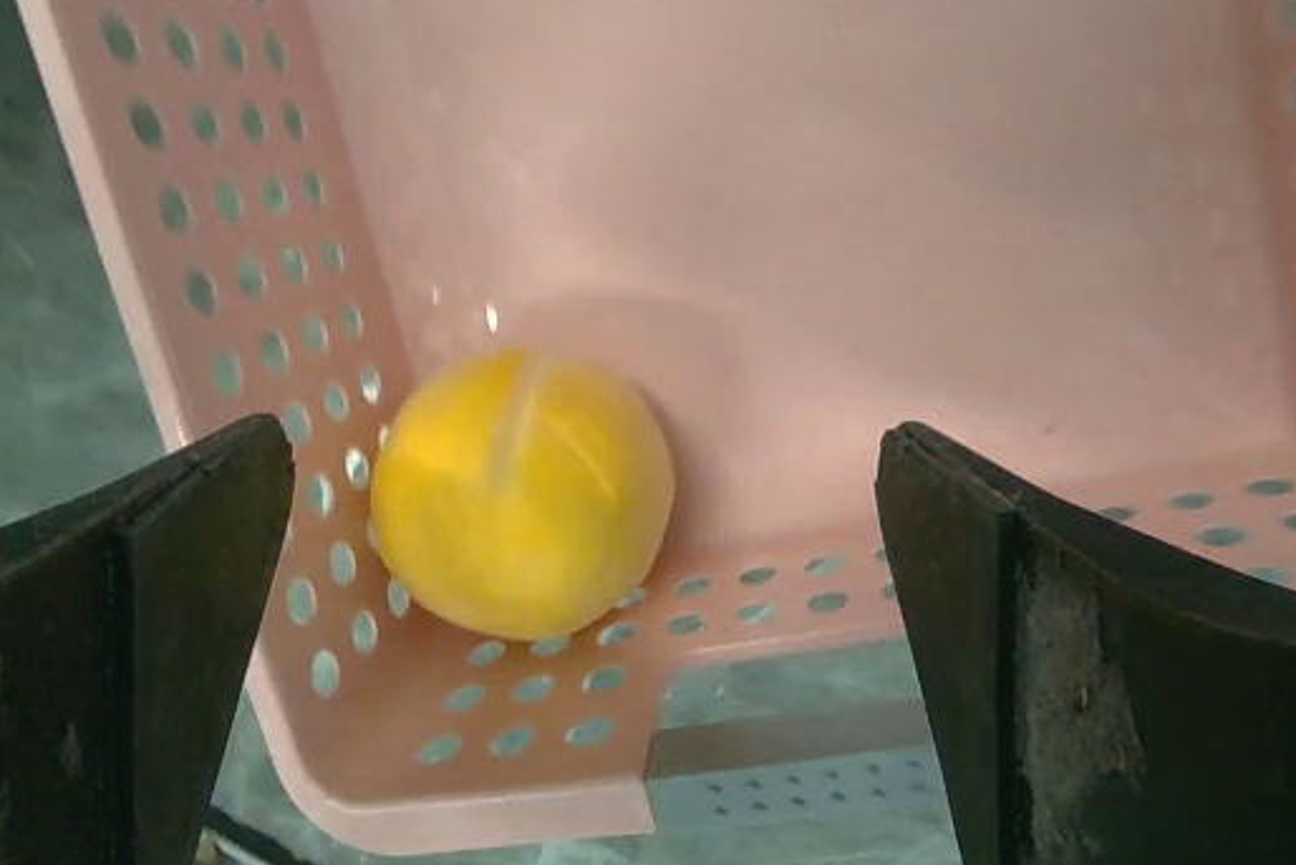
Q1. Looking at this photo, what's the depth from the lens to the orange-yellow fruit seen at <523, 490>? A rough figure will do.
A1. 18 centimetres.

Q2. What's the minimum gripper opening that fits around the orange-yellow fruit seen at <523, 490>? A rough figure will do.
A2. It's about 6 centimetres across.

